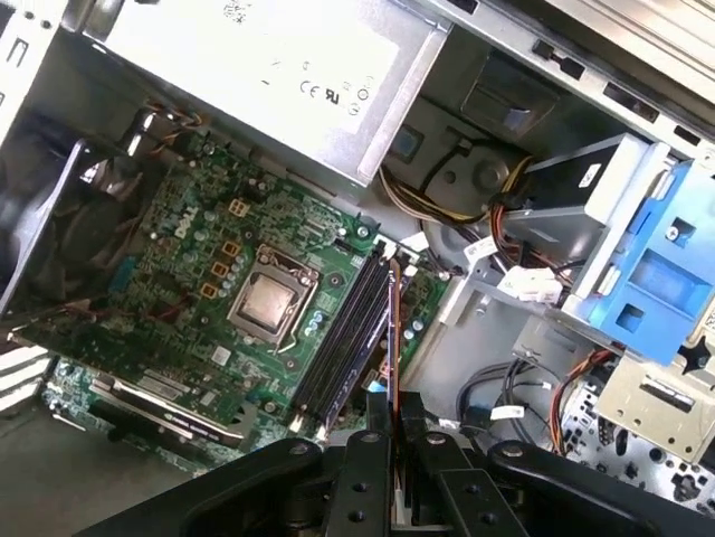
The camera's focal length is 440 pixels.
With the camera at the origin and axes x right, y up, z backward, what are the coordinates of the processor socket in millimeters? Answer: (-63, -14, -339)
